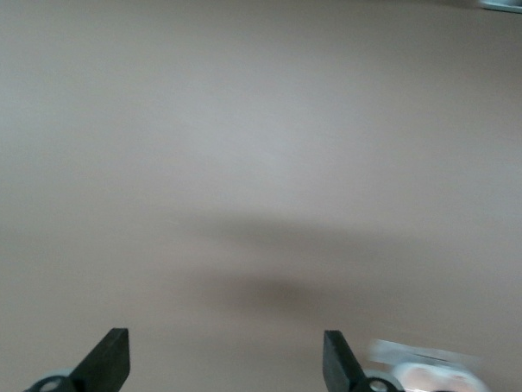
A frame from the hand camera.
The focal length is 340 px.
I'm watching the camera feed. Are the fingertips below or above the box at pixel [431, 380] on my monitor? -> In the picture, the fingertips are above the box at pixel [431, 380].
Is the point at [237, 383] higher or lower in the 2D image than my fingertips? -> The point at [237, 383] is lower in the 2D image.
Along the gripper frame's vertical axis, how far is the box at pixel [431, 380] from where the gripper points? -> The up/down offset of the box at pixel [431, 380] from the tool axis, in gripper coordinates, is 163mm down.
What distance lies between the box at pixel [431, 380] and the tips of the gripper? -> The distance from the fingertips to the box at pixel [431, 380] is 362mm.
